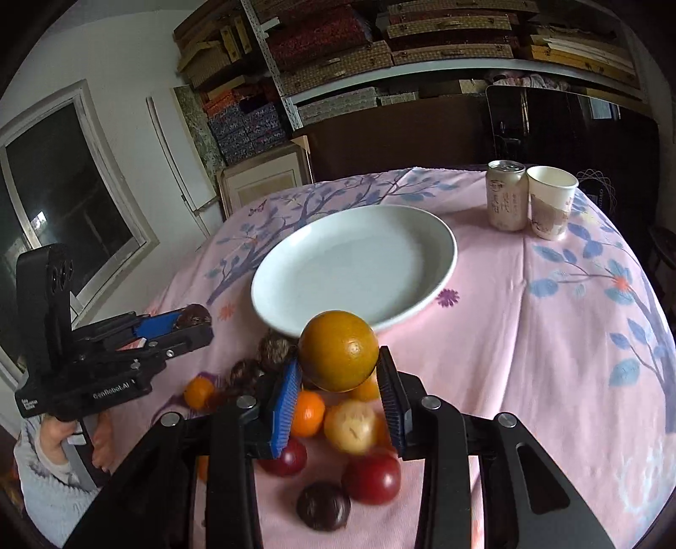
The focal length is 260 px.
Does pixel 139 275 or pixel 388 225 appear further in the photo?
pixel 139 275

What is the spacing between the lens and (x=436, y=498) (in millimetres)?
40

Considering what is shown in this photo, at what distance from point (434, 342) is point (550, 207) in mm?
226

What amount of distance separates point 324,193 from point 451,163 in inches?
28.29

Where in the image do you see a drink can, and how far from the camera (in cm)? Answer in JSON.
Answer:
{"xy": [507, 197], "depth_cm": 27.3}

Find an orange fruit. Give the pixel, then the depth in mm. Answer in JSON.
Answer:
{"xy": [338, 349], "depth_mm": 106}

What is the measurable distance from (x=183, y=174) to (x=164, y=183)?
0.451 feet

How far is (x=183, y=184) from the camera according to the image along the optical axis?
1241mm

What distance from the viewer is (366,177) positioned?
601 millimetres

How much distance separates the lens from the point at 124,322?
169 mm

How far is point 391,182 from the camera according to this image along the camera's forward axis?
50.7 centimetres

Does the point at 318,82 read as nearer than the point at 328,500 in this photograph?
No

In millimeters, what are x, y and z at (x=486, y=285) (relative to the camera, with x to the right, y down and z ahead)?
(159, -2, 251)

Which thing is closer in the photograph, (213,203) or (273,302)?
(273,302)

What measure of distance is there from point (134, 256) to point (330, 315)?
4.934 ft

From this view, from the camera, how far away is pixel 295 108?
1070 mm

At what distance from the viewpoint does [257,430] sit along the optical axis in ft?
0.231

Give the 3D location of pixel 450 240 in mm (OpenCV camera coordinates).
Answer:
(127, -54, 277)

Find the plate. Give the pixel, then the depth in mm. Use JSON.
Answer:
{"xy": [355, 262], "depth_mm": 344}

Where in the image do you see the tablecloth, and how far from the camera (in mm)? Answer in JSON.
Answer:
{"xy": [549, 338], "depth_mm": 175}

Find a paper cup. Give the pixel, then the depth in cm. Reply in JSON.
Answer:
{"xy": [551, 203], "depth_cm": 22.4}

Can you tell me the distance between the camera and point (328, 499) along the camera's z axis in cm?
12.9
